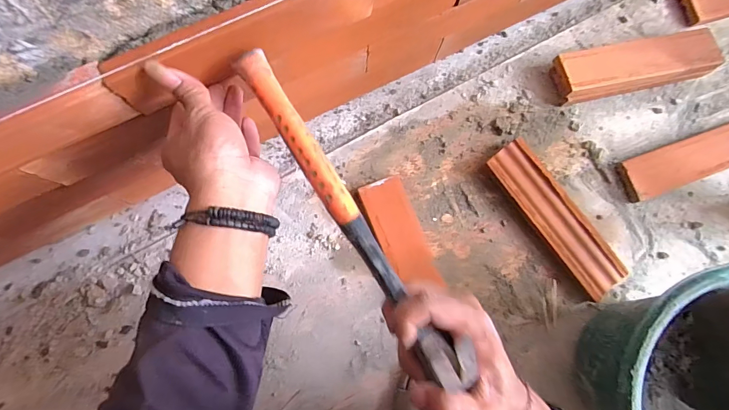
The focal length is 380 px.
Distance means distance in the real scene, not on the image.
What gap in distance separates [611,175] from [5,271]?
815mm

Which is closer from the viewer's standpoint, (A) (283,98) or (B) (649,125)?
(A) (283,98)

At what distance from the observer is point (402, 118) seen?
53.7cm

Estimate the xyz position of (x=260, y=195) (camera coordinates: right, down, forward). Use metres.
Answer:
(-0.075, -0.006, 0.274)

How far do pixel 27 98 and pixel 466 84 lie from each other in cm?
49.0

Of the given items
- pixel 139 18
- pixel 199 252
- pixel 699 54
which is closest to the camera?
pixel 199 252

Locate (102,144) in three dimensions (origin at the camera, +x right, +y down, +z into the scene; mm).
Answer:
(-252, -58, 363)

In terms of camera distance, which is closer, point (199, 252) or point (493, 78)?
point (199, 252)

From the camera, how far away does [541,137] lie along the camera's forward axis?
0.54 metres

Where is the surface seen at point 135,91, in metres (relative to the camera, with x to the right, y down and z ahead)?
(-0.182, -0.090, 0.300)

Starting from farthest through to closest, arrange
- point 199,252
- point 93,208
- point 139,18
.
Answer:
point 93,208, point 139,18, point 199,252

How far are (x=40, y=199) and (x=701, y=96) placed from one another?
0.85 m

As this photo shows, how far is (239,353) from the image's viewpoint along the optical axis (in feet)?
0.80

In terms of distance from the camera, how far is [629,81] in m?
0.52

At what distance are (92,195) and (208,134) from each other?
10.97 inches

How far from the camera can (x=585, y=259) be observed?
0.49 m

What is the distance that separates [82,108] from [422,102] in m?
0.40

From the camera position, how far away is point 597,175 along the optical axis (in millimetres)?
529

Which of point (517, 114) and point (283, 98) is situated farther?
point (517, 114)

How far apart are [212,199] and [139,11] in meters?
0.15

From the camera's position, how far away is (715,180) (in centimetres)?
53.0

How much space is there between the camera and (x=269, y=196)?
281mm

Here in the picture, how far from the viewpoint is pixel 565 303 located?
498 millimetres
